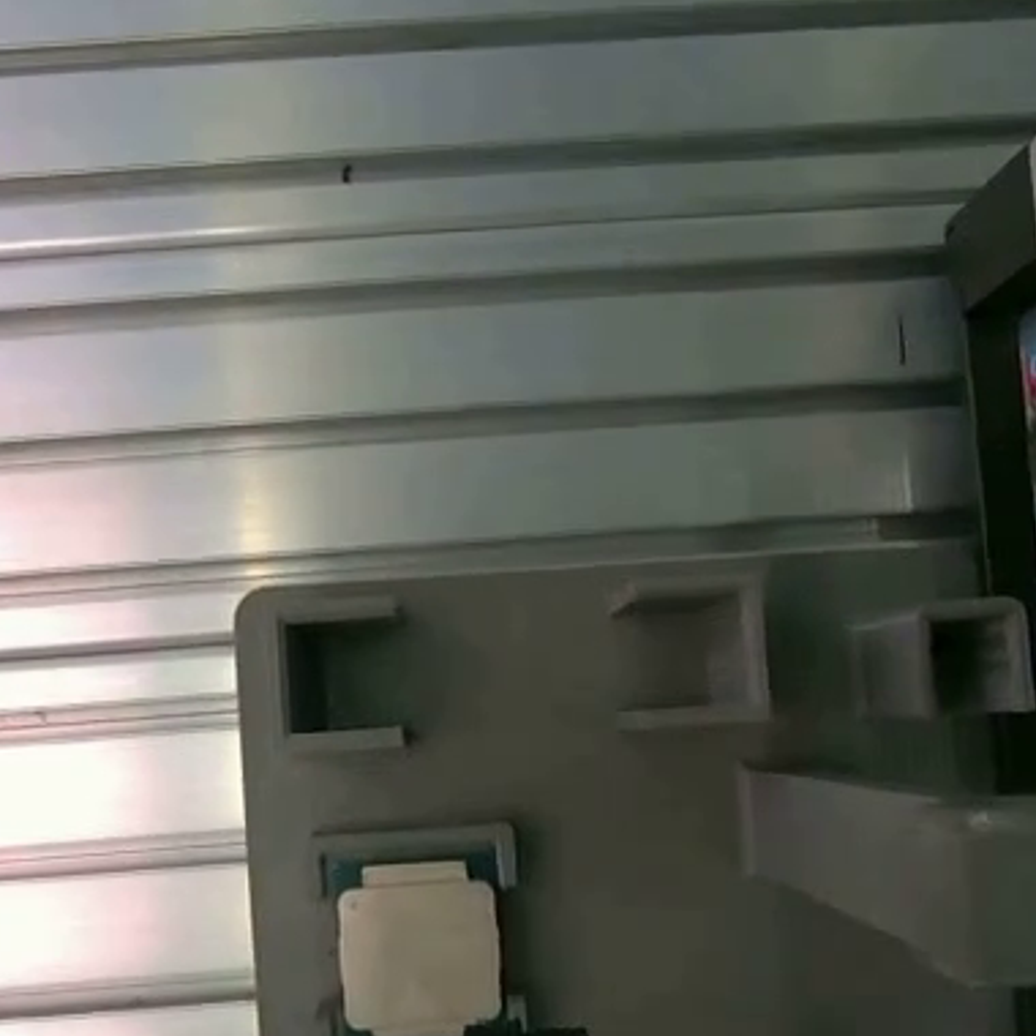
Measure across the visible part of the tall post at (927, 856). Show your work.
Actual span: about 2.8 cm
Endpoints: (918, 960), (933, 794)
Span in the image = sqrt((933 - 918)^2 + (960 - 794)^2) = 167 px
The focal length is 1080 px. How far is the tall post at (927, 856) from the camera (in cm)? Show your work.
Depth = focal length * actual span / span in the image = 1080 * 2.8 / 167 = 18.1 cm
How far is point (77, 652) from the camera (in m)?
0.314
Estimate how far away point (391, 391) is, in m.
0.319
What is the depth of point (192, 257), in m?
0.319
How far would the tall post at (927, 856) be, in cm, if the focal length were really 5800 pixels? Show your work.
Depth = focal length * actual span / span in the image = 5800 * 2.8 / 167 = 97.2 cm
